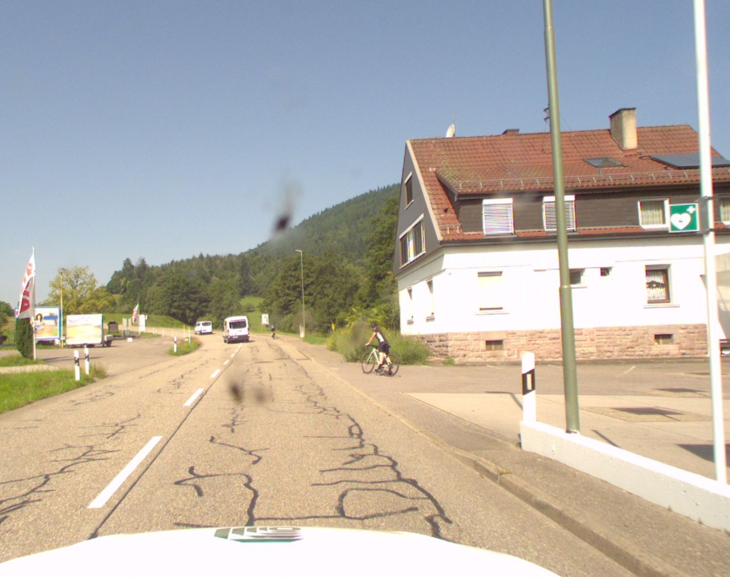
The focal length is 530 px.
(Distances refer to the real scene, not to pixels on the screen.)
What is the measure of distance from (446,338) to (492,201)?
5.66 m

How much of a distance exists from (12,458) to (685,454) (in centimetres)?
799

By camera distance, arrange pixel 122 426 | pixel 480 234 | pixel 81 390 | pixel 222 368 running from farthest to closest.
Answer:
pixel 480 234, pixel 222 368, pixel 81 390, pixel 122 426

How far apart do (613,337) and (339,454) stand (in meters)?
19.7

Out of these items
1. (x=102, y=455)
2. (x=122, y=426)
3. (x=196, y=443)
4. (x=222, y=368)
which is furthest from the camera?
(x=222, y=368)

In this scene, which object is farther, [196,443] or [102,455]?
[196,443]

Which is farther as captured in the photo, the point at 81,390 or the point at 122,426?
the point at 81,390

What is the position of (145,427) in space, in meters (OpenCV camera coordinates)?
(-3.37, 2.10, 7.48)

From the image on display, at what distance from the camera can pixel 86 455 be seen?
5890 mm

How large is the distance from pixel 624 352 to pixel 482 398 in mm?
14199

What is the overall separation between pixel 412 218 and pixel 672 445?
20.1m

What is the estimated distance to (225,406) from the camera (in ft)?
31.1

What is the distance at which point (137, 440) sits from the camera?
6.67m

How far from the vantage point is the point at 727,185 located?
80.9ft

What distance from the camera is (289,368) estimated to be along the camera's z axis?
18.0 meters

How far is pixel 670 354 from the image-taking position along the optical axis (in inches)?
932

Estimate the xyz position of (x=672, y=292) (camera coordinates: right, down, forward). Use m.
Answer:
(11.68, 0.26, 24.24)

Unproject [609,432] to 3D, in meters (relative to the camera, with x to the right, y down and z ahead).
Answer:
(3.24, 2.00, 8.14)

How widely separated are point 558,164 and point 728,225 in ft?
70.2

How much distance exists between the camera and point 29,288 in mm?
24283

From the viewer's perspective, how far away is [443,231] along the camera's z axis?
22.8 meters

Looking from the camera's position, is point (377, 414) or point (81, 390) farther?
point (81, 390)

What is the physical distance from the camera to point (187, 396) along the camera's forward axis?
1087 centimetres
